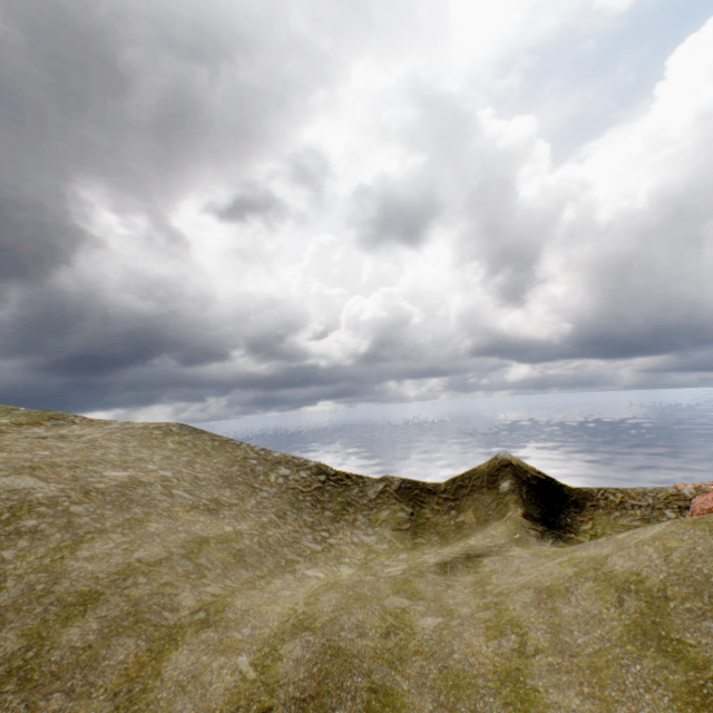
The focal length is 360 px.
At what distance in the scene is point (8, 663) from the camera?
870 cm

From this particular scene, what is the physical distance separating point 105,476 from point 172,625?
40.7 ft

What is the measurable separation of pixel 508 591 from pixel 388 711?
6.00 m

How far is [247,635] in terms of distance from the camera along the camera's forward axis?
10.2m

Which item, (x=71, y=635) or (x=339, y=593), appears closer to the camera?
(x=71, y=635)

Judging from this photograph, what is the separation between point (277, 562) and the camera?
17734 mm

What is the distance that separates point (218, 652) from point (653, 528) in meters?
13.3

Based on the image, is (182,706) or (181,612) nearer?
(182,706)

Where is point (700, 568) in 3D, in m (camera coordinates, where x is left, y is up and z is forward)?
(-8.38, -5.17, 8.69)

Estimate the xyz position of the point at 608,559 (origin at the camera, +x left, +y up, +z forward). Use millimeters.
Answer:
(-7841, -6318, 11078)

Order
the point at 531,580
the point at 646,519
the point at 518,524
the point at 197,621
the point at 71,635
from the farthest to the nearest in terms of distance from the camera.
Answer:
the point at 646,519 → the point at 518,524 → the point at 531,580 → the point at 197,621 → the point at 71,635

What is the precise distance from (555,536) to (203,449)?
27.8 m

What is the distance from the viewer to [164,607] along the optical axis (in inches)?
439

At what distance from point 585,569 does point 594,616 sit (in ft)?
7.54

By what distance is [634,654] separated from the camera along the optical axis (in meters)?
7.71

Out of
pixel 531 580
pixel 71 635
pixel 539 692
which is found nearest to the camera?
pixel 539 692

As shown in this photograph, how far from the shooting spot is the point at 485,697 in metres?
8.02

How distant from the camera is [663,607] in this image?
826 cm

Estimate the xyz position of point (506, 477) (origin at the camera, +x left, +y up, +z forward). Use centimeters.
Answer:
(-1167, -941, 2777)

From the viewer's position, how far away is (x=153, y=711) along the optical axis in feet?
26.0

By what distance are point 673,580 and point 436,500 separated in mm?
21466

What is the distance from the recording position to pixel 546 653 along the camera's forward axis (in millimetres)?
8758

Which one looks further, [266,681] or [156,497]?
[156,497]
